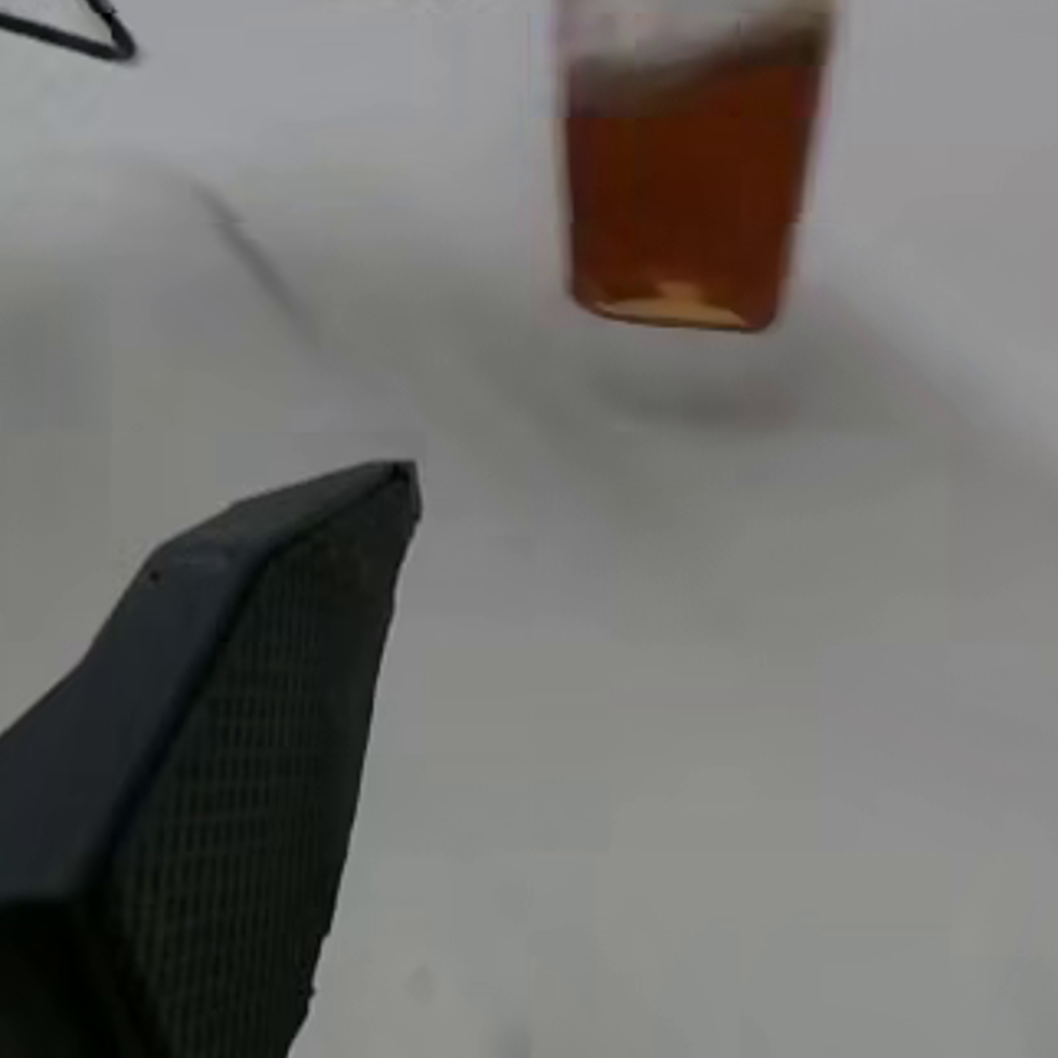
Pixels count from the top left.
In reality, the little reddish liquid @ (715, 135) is 0.053 m wide.
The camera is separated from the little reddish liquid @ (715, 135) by 0.277 m.
